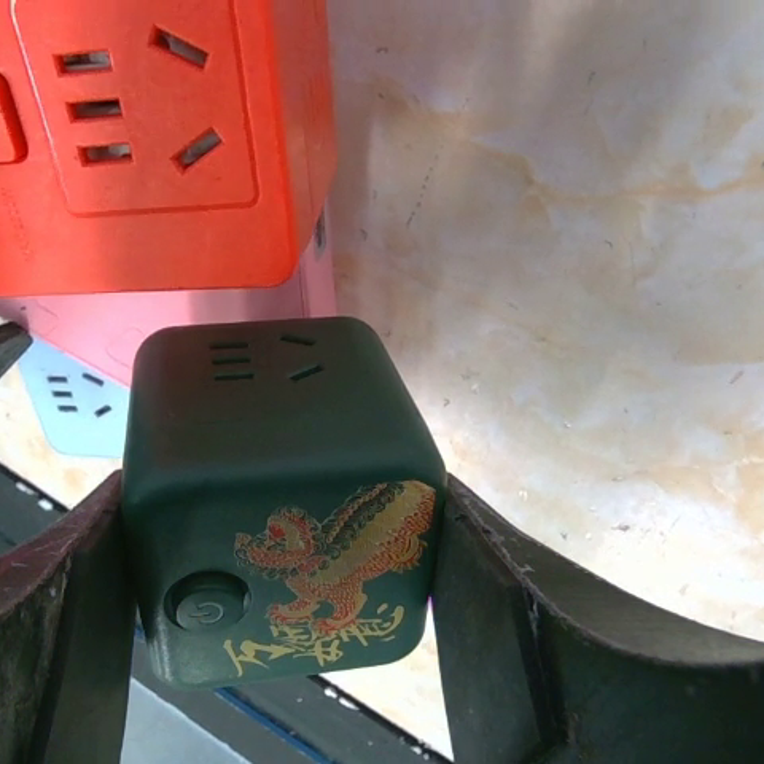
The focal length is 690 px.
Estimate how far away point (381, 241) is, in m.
0.189
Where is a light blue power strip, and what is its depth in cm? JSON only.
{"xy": [80, 401], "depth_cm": 25.0}
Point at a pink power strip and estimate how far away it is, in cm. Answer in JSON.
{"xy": [94, 325], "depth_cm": 19.2}
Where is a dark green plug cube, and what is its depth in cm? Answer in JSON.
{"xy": [285, 476], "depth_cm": 11.3}
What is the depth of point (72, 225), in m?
0.108
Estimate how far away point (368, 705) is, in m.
0.319
